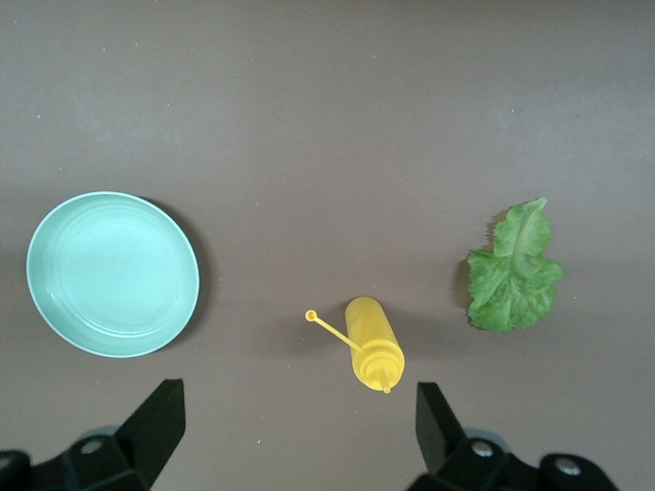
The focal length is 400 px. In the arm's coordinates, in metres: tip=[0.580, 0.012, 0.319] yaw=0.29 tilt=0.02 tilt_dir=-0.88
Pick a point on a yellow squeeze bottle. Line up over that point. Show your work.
Yellow squeeze bottle: pixel (379, 358)
Spot straight below the gripper: (316, 260)
Gap right in the picture ≈ 0.056 m
Gap up in the picture ≈ -0.064 m
Picture right, in the arm's axes = (cos(yaw), sin(yaw)) = (cos(0.29), sin(0.29)) = (0.958, 0.286)
Picture up, in the arm's axes = (-sin(yaw), cos(yaw)) = (-0.286, 0.958)
Move = gap right · picture right + gap up · picture up = 0.056 · (0.958, 0.286) + (-0.064) · (-0.286, 0.958) = (0.072, -0.045) m
Goal = tip + move = (0.580, 0.012) + (0.072, -0.045) = (0.652, -0.033) m
Length of the move = √(0.072² + (-0.045)²) = 0.085 m
Lined up to begin with (within 0.02 m)? 0.085 ≥ 0.02, so no
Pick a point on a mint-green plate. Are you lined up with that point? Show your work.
Mint-green plate: pixel (115, 278)
Spot straight below the gripper: (316, 260)
Gap right in the picture ≈ -0.244 m
Gap up in the picture ≈ -0.017 m
Picture right, in the arm's axes = (cos(yaw), sin(yaw)) = (cos(0.29), sin(0.29)) = (0.958, 0.286)
Picture up, in the arm's axes = (-sin(yaw), cos(yaw)) = (-0.286, 0.958)
Move = gap right · picture right + gap up · picture up = -0.244 · (0.958, 0.286) + (-0.017) · (-0.286, 0.958) = (-0.229, -0.086) m
Goal = tip + move = (0.580, 0.012) + (-0.229, -0.086) = (0.351, -0.074) m
Length of the move = √((-0.229)² + (-0.086)²) = 0.245 m
Lined up (within 0.02 m)? 0.245 ≥ 0.02, so no
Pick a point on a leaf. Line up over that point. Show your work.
Leaf: pixel (513, 280)
Spot straight below the gripper: (316, 260)
Gap right in the picture ≈ 0.237 m
Gap up in the picture ≈ -0.027 m
Picture right, in the arm's axes = (cos(yaw), sin(yaw)) = (cos(0.29), sin(0.29)) = (0.958, 0.286)
Picture up, in the arm's axes = (-sin(yaw), cos(yaw)) = (-0.286, 0.958)
Move = gap right · picture right + gap up · picture up = 0.237 · (0.958, 0.286) + (-0.027) · (-0.286, 0.958) = (0.235, 0.042) m
Goal = tip + move = (0.580, 0.012) + (0.235, 0.042) = (0.815, 0.054) m
Length of the move = √(0.235² + 0.042²) = 0.239 m
Lined up to begin with (within 0.02 m)? 0.239 ≥ 0.02, so no
